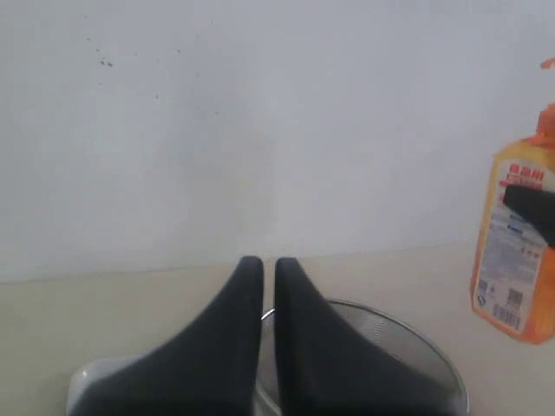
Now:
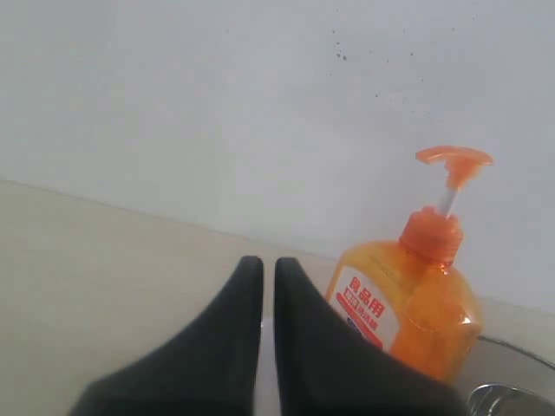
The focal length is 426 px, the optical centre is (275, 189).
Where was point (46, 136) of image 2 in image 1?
out of view
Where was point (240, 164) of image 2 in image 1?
[22, 199]
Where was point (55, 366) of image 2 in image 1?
out of view
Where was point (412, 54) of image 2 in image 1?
[177, 51]
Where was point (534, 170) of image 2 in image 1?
[314, 138]
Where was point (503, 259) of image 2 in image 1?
[311, 221]
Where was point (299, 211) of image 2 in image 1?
[109, 230]
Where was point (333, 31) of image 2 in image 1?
[87, 38]
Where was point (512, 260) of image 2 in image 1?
[318, 219]
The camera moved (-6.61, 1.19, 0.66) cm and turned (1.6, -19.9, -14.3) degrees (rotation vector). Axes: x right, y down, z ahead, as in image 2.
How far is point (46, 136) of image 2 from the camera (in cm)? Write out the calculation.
Same point in image 1: out of view, so can't triangulate
Depth ~ 67.2 cm
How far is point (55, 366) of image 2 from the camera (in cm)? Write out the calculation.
Same point in image 1: out of view, so can't triangulate
Depth ~ 40.0 cm
